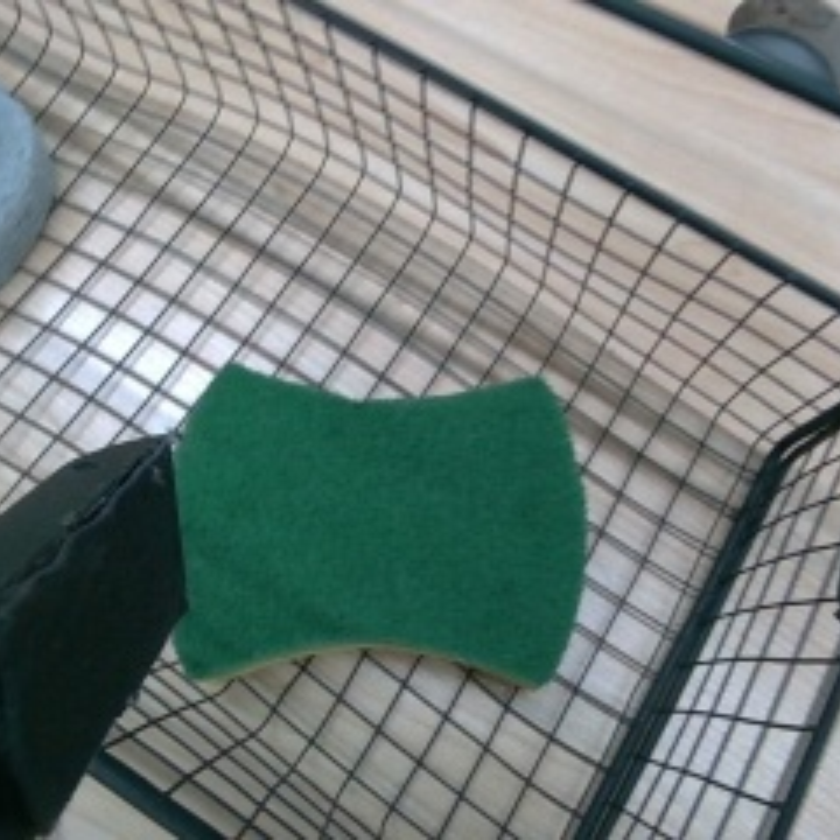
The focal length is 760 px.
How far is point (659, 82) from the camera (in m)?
0.264
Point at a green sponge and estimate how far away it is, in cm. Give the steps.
Position in the image: (383, 516)
Endpoints: (376, 646), (382, 401)
Span in pixels = √((382 - 376)² + (646 - 401)²) = 245 px
Physical span ≈ 5.8 cm
Depth = focal length · physical span / span in pixels = 760 · 5.8 / 245 = 18.0 cm
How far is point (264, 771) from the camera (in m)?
0.187
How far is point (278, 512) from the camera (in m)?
0.178
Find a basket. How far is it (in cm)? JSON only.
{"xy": [330, 225], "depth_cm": 23.5}
